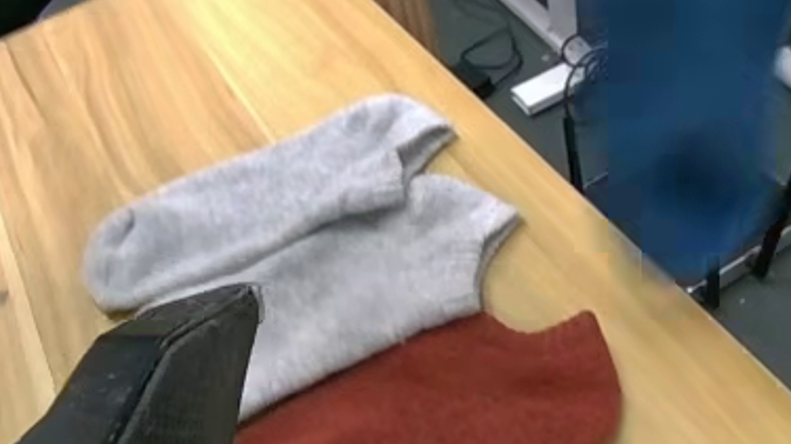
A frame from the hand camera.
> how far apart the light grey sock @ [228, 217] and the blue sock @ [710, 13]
Between the light grey sock @ [228, 217] and the blue sock @ [710, 13], the distance is 24 centimeters.
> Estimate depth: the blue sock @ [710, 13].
The blue sock @ [710, 13] lies at roughly 27 centimeters from the camera.
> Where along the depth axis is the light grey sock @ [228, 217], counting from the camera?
Relative to the camera, the light grey sock @ [228, 217] sits at a depth of 39 centimeters.
